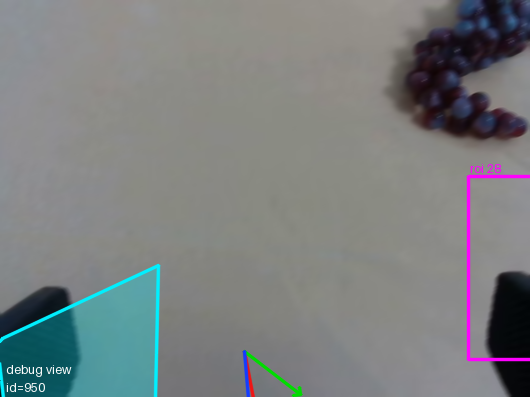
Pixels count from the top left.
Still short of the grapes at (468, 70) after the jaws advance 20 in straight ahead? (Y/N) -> N
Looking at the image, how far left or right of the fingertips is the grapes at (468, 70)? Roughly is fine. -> That's 8 in to the right.
